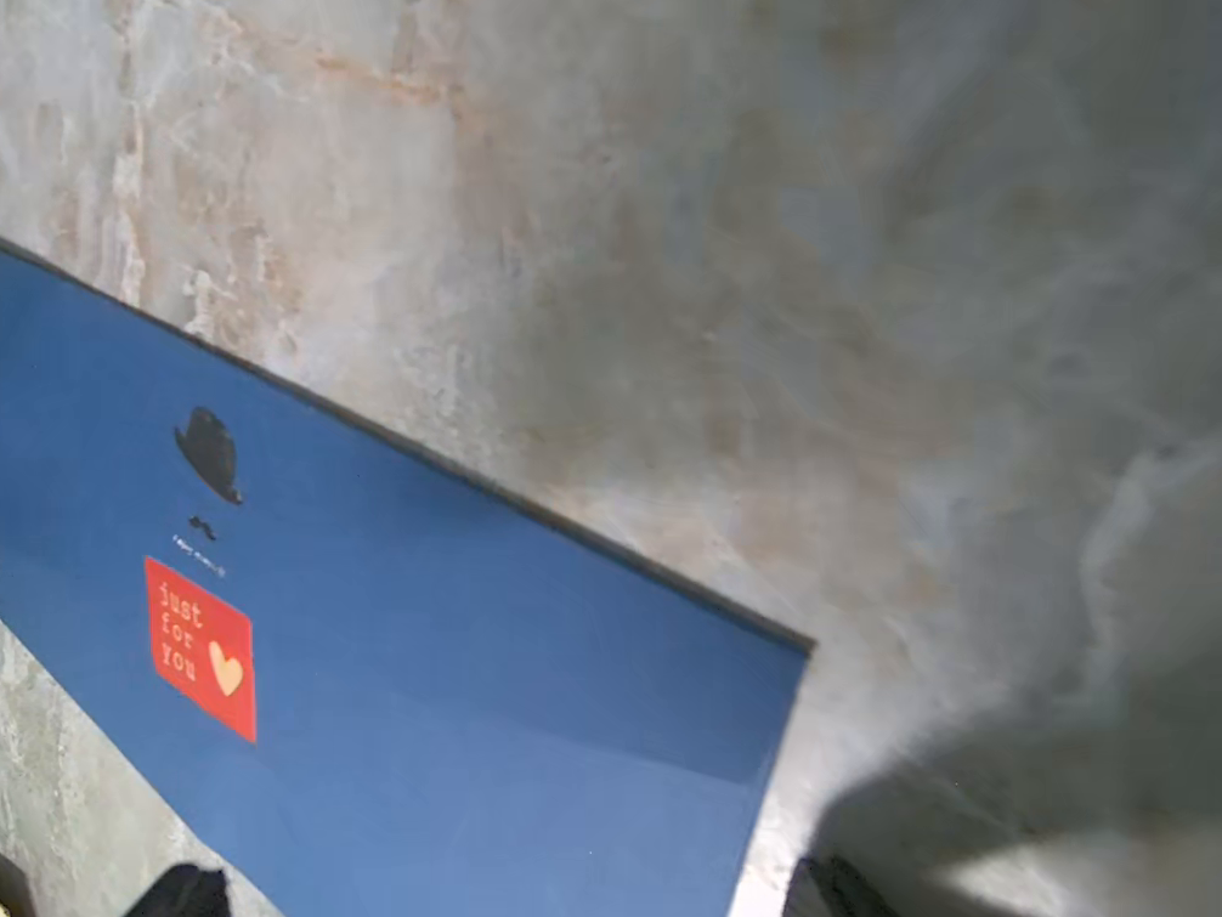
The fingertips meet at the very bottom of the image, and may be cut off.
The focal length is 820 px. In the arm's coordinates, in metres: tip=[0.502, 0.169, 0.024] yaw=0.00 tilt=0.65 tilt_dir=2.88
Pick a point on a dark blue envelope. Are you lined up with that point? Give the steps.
Dark blue envelope: pixel (488, 799)
Where the gripper would land, going straight down: (593, 792)
Error right in the picture ≈ -0.018 m
Error up in the picture ≈ -0.011 m
Picture right, in the arm's axes = (cos(yaw), sin(yaw)) = (cos(0.00), sin(0.00)) = (1.000, 0.000)
Picture up, in the arm's axes = (-sin(yaw), cos(yaw)) = (0.000, 1.000)
Move = error right × picture right + error up × picture up = -0.018 × (1.000, 0.000) + (-0.011) × (0.000, 1.000) = (-0.018, -0.011) m
Target = tip + move = (0.502, 0.169) + (-0.018, -0.011) = (0.484, 0.158) m
Length of the move = √((-0.018)² + (-0.011)²) = 0.021 m
Lined up (within 0.02 m)? 0.021 ≥ 0.02, so no
